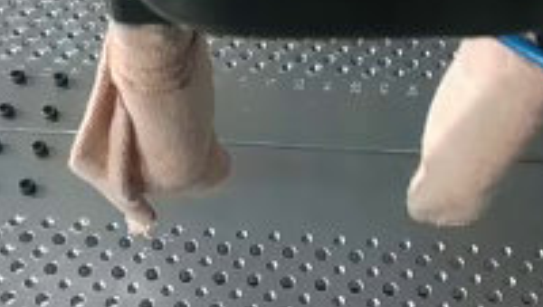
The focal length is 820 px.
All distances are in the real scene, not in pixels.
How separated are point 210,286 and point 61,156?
0.138 m

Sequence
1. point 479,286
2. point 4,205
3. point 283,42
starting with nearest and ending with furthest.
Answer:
point 479,286
point 4,205
point 283,42

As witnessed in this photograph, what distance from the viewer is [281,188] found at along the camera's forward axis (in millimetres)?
526

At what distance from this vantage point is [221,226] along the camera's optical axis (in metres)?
0.510

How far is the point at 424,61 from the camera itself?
59.0cm

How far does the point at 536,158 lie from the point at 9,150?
34.6 centimetres

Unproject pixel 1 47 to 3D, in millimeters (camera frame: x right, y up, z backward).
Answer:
(-196, 77, -599)

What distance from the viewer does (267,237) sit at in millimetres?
506

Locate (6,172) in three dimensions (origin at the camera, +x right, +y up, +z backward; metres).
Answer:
(-0.170, -0.012, -0.533)

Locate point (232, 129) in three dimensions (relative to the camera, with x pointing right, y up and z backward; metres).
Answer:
(-0.026, 0.016, -0.554)

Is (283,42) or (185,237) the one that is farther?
(283,42)

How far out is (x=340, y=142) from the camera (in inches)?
21.56

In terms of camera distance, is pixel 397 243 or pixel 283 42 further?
pixel 283 42

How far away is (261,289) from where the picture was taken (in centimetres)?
48.6

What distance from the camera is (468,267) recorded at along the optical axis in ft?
1.620

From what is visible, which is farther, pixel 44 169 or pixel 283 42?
pixel 283 42

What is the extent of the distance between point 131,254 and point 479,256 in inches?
8.22

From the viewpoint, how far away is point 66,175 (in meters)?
0.532

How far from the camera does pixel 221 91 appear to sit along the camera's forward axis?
57.4 centimetres

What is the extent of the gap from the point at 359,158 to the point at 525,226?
111 millimetres

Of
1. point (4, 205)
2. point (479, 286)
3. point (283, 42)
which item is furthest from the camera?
point (283, 42)

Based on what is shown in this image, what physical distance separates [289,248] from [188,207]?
6.9 centimetres

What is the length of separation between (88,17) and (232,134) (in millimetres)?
157
